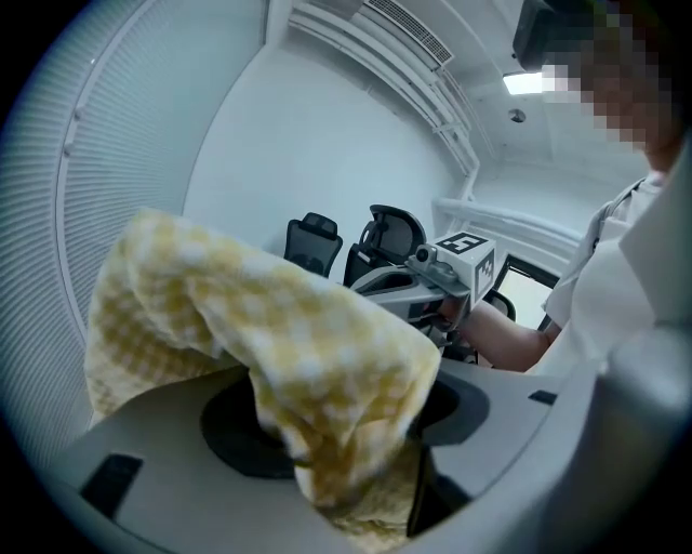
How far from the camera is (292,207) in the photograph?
1.523 meters

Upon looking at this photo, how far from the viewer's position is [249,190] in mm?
1271

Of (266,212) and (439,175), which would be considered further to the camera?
(439,175)

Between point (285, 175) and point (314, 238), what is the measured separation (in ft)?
2.266

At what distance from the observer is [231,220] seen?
4.289 feet

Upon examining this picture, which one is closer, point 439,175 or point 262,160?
point 262,160

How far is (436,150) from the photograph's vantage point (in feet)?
6.253

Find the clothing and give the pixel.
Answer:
(270,324)

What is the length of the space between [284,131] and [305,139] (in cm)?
20.9

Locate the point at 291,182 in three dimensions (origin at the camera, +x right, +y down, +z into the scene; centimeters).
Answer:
(-54.2, -90.7, 141.4)

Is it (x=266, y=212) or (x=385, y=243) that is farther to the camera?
(x=266, y=212)

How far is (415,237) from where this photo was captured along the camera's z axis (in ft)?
1.544

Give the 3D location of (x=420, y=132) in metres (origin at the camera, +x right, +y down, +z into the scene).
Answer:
(0.993, -1.956, 1.693)

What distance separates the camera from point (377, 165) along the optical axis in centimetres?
168.9

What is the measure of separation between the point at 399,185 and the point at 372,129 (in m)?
0.767

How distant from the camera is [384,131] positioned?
60.40 inches

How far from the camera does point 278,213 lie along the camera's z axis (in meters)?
1.490

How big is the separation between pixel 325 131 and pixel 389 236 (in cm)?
156.8
